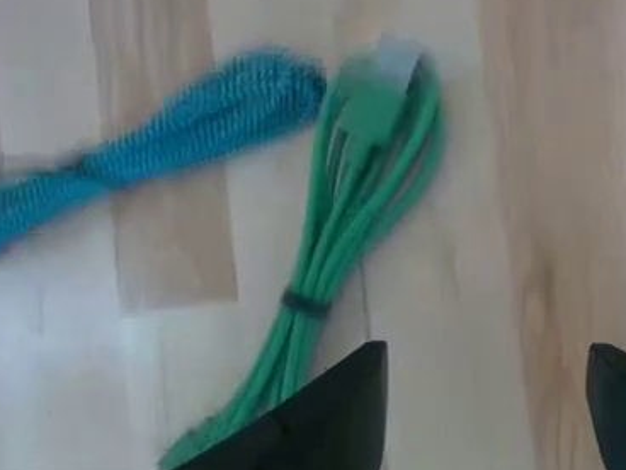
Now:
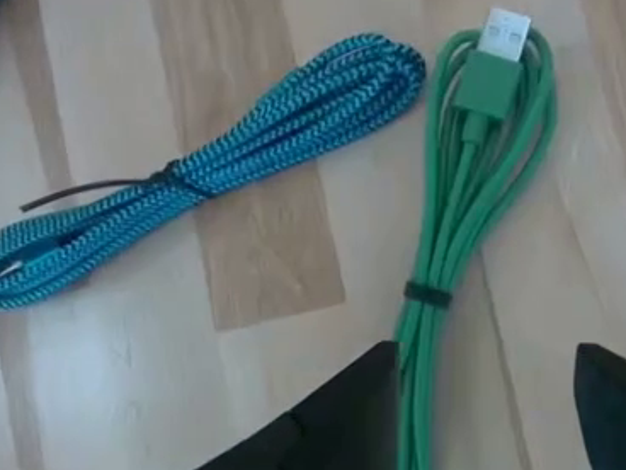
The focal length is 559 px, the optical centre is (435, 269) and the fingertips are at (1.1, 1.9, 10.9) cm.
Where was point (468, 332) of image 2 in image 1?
[342, 338]
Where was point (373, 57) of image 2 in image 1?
[274, 76]
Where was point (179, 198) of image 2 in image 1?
[91, 189]
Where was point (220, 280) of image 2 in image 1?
[128, 266]
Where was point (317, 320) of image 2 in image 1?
[212, 315]
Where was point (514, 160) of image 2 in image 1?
[396, 182]
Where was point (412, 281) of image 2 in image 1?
[289, 290]
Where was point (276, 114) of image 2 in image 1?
[181, 121]
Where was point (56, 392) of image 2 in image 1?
out of view
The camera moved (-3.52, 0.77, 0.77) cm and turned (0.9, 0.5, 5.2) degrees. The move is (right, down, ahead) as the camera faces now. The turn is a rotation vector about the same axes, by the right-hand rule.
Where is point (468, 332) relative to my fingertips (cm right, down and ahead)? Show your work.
In image 1: (342, 338)
Lens distortion: small
Corrected for the turn = (342, 338) rotated by (-0.9, -0.5, -5.2) degrees = (344, 355)
Parallax in x = 344 - 468 = -124 px
Pixels from centre = 344 - 435 = -91 px
Depth = (focal length * move right - pixels from centre * move ahead) / parallax = (559 * (-3.52) - (-91) * 0.77) / (-124) = (-1967.68 - (-70.07)) / (-124) = -1897.61 / (-124) = 15.3 cm
Right of the camera = (x - centre x) * depth / focal length = (468 - 435) * 15.3 / 559 = 0.9 cm
Down from the camera = (y - centre y) * depth / focal length = (332 - 269) * 15.3 / 559 = 1.7 cm
From the fingertips = (right, down, depth) - fingertips = (0.9, 1.7, 15.3) - (1.1, 1.9, 10.9) = (-0.2, -0.2, 4.4) cm
If I closed now, would that point be between the fingertips? no
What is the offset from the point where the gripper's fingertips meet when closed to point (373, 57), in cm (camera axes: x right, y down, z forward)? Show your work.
In image 1: (274, 76)
Lens distortion: small
Corrected for the turn = (274, 76) rotated by (-0.9, -0.5, -5.2) degrees = (253, 101)
Parallax in x = 253 - 373 = -120 px
Pixels from centre = 253 - 435 = -182 px
Depth = (focal length * move right - pixels from centre * move ahead) / parallax = (559 * (-3.52) - (-182) * 0.77) / (-120) = (-1967.68 - (-140.14)) / (-120) = -1827.54 / (-120) = 15.2 cm
Right of the camera = (x - centre x) * depth / focal length = (373 - 435) * 15.2 / 559 = -1.7 cm
Down from the camera = (y - centre y) * depth / focal length = (57 - 269) * 15.2 / 559 = -5.8 cm
From the fingertips = (right, down, depth) - fingertips = (-1.7, -5.8, 15.2) - (1.1, 1.9, 10.9) = (-2.8, -7.7, 4.3) cm
If I closed now, would that point be between the fingertips? no
